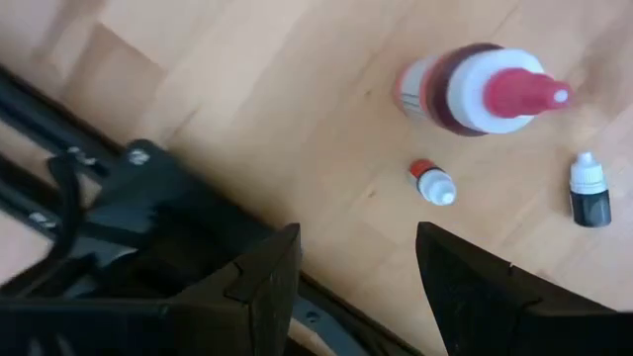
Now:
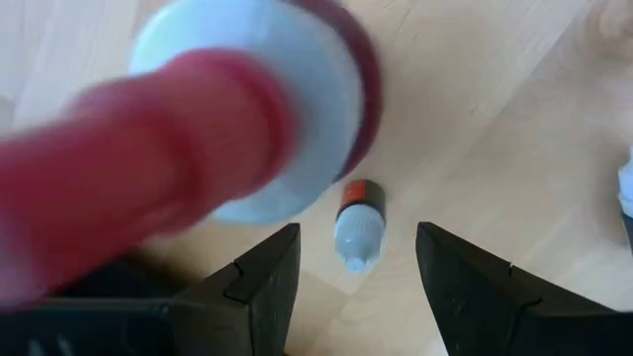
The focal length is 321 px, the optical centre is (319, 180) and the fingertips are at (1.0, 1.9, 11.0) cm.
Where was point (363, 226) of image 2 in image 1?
[441, 181]
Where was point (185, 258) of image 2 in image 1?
[277, 210]
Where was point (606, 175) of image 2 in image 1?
[565, 168]
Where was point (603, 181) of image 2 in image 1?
[562, 172]
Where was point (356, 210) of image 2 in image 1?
[434, 171]
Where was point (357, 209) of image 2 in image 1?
[434, 171]
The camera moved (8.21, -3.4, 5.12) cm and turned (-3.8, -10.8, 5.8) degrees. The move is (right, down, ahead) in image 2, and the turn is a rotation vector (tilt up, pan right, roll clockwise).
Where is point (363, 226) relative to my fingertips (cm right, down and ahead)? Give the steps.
In image 1: (441, 181)
Lens distortion: small
Corrected for the turn = (441, 181) rotated by (3.8, 10.8, -5.8) degrees = (515, 142)
Disparity in x = 515 - 363 = 152 px
Pixels from centre = 515 - 319 = 196 px
Depth = (focal length * move right - pixels from centre * move ahead) / disparity = (321 * 8.21 - 196 * 5.12) / 152 = (2635.41 - 1003.52) / 152 = 1631.89 / 152 = 10.7 cm
Right of the camera = (x - centre x) * depth / focal length = (363 - 319) * 10.7 / 321 = 1.5 cm
Down from the camera = (y - centre y) * depth / focal length = (226 - 180) * 10.7 / 321 = 1.5 cm
From the fingertips = (right, down, depth) - fingertips = (1.5, 1.5, 10.7) - (1.0, 1.9, 11.0) = (0.5, -0.4, -0.3) cm
Would the fingertips close on that exact spot? yes
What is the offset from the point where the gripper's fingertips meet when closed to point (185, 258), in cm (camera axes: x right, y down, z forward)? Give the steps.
In image 1: (277, 210)
Lens distortion: small
Corrected for the turn = (277, 210) rotated by (3.8, 10.8, -5.8) degrees = (340, 189)
Disparity in x = 340 - 185 = 155 px
Pixels from centre = 340 - 319 = 21 px
Depth = (focal length * move right - pixels from centre * move ahead) / disparity = (321 * 8.21 - 21 * 5.12) / 155 = (2635.41 - 107.52) / 155 = 2527.89 / 155 = 16.3 cm
Right of the camera = (x - centre x) * depth / focal length = (185 - 319) * 16.3 / 321 = -6.8 cm
Down from the camera = (y - centre y) * depth / focal length = (258 - 180) * 16.3 / 321 = 4.0 cm
From the fingertips = (right, down, depth) - fingertips = (-6.8, 4.0, 16.3) - (1.0, 1.9, 11.0) = (-7.8, 2.1, 5.3) cm
Would the fingertips close on that exact spot? no
